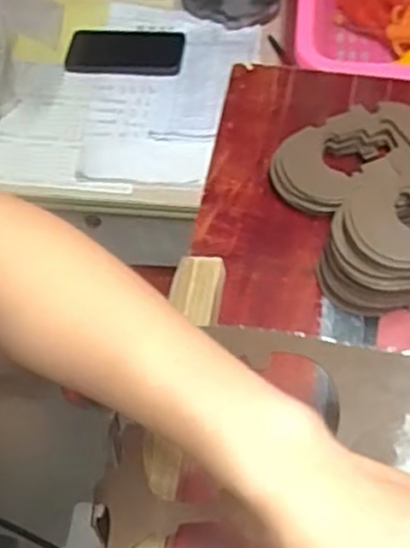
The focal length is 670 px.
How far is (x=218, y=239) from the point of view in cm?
52.6

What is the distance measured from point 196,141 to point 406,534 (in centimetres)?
63.5

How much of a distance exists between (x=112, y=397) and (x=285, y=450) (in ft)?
0.287

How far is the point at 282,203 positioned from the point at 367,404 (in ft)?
0.689

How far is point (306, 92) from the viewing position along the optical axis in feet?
1.982

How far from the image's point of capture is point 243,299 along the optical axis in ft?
1.623

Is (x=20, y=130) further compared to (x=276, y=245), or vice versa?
(x=20, y=130)

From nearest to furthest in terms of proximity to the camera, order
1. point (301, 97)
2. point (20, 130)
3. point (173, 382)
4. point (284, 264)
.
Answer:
1. point (173, 382)
2. point (284, 264)
3. point (301, 97)
4. point (20, 130)

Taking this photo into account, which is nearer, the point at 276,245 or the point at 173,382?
the point at 173,382

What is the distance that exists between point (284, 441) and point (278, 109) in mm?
380

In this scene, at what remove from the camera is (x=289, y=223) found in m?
0.528

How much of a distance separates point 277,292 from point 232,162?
0.132 meters

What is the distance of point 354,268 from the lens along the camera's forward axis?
0.443 m

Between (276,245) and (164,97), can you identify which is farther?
(164,97)

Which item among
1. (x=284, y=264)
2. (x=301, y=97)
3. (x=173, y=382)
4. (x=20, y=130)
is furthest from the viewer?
(x=20, y=130)

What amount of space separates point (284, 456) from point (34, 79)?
76.4cm

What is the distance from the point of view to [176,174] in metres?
0.813

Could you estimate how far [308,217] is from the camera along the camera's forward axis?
0.530 metres

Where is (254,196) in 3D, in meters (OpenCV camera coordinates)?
(0.041, -0.060, 0.547)

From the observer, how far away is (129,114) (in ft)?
2.880

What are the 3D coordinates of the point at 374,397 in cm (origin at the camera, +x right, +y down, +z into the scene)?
(9.9, 7.3, 37.8)

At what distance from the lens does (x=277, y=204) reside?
0.538 meters

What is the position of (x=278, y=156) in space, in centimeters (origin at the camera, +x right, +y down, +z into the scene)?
(6.1, -9.2, 55.3)
